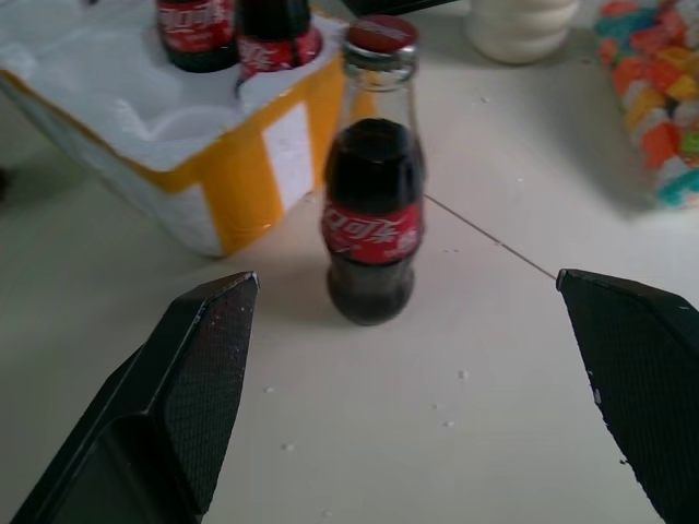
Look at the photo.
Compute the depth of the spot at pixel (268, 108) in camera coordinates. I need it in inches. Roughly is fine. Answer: I'd say 10 inches.
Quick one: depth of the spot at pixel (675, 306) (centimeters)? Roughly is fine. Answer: About 7 centimeters from the camera.
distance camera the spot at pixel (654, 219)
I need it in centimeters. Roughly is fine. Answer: The camera is 33 centimeters from the spot at pixel (654, 219).
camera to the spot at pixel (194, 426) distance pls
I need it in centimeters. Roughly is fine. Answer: It's about 6 centimeters away.
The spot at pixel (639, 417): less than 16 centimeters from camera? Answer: yes
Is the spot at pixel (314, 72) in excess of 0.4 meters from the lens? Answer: no
